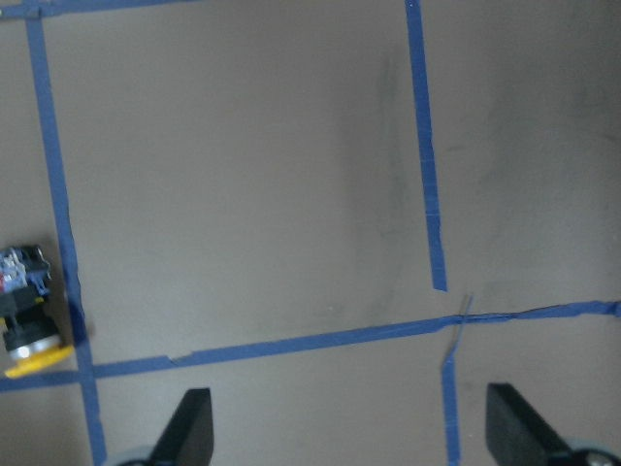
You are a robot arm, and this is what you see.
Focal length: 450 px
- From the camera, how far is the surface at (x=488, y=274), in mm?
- The camera sees the surface at (x=488, y=274) at a depth of 311 mm.
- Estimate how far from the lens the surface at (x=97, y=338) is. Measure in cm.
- The surface at (x=97, y=338) appears at a camera distance of 29.8 cm.
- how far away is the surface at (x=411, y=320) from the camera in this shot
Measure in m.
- In camera coordinates, the surface at (x=411, y=320) has a depth of 0.311 m.
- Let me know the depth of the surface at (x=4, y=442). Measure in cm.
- The distance between the lens and the surface at (x=4, y=442) is 29.9 cm.
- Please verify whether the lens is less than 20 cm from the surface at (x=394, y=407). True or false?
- false
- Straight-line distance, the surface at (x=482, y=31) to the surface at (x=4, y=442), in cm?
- Going straight from the surface at (x=482, y=31) to the surface at (x=4, y=442) covers 42.1 cm.
